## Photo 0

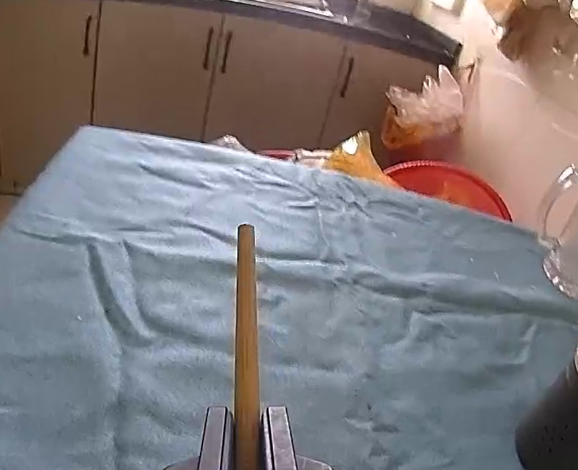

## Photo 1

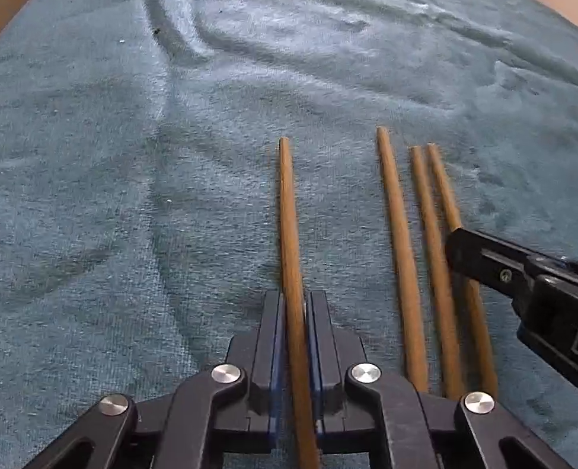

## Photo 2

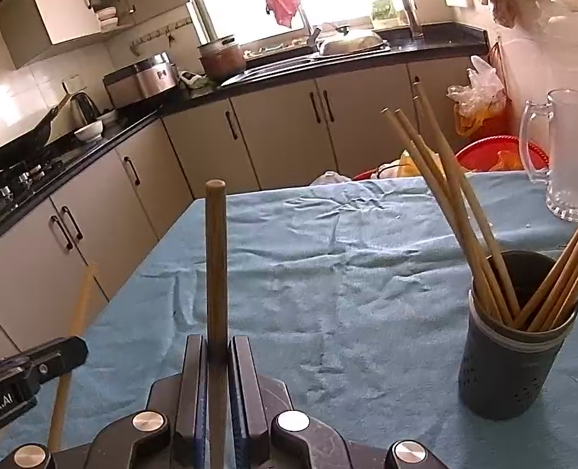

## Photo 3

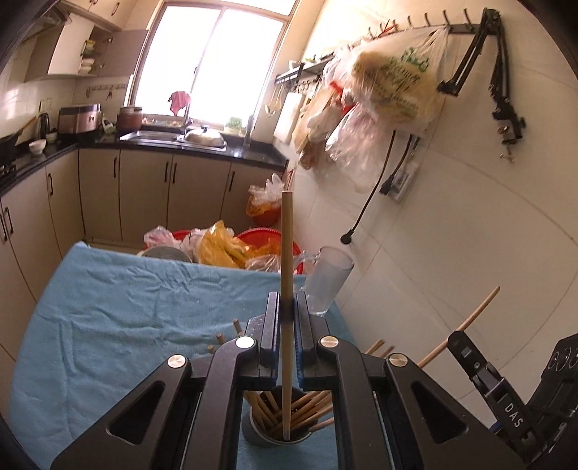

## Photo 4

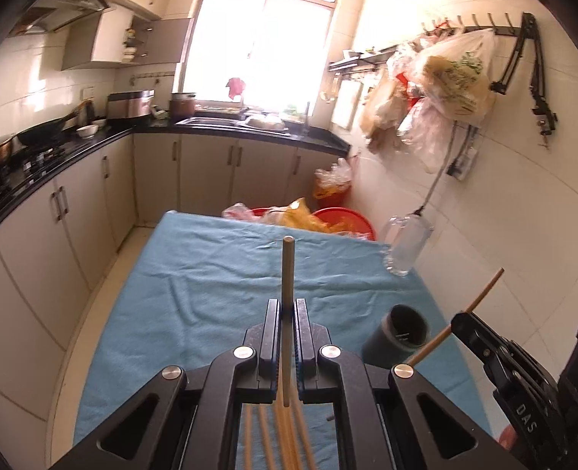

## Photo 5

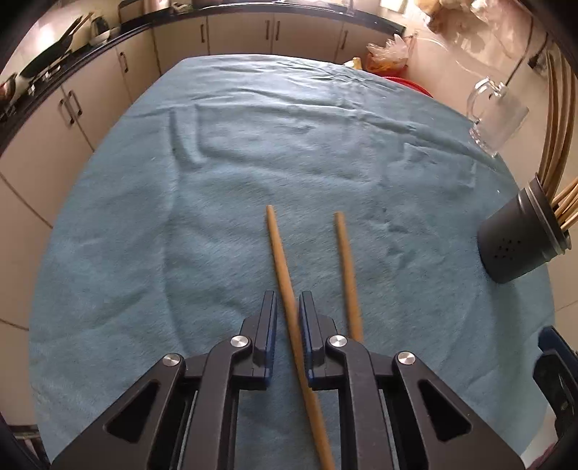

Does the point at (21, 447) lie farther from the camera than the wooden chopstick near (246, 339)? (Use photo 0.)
yes
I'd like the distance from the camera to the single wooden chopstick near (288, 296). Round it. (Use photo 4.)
0.12 m
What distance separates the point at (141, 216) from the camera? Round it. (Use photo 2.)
1.45 m
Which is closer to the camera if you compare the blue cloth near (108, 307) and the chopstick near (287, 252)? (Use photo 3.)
the chopstick
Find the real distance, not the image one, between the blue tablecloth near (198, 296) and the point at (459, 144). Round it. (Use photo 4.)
0.83 m
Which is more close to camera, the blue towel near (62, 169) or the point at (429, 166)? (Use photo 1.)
the blue towel near (62, 169)
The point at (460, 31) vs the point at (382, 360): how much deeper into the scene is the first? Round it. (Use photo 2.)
1.08 m
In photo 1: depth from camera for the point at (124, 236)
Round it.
0.13 m
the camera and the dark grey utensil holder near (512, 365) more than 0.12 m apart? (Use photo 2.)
yes
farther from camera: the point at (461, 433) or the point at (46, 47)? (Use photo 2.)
the point at (46, 47)
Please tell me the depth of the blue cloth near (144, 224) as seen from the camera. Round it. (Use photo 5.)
0.14 m
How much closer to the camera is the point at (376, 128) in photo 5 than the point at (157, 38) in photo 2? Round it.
1.68 m
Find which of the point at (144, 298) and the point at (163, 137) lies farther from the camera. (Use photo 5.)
the point at (163, 137)
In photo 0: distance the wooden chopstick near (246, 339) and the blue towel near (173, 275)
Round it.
0.25 m
